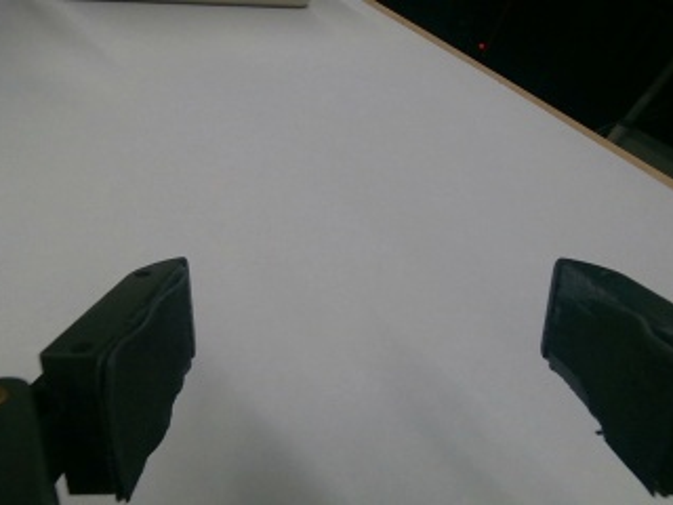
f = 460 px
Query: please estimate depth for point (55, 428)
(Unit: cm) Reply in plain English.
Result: Measured from the camera, point (55, 428) is 6.1 cm away.
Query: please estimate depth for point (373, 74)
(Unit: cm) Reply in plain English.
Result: Measured from the camera, point (373, 74) is 36.0 cm away.
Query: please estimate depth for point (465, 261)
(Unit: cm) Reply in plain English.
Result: Measured from the camera, point (465, 261) is 22.1 cm away.
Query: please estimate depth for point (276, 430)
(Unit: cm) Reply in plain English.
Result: Measured from the camera, point (276, 430) is 13.4 cm away.
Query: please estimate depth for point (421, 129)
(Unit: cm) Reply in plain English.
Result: Measured from the camera, point (421, 129) is 31.5 cm away.
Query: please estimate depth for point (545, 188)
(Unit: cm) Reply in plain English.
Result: Measured from the camera, point (545, 188) is 30.7 cm away.
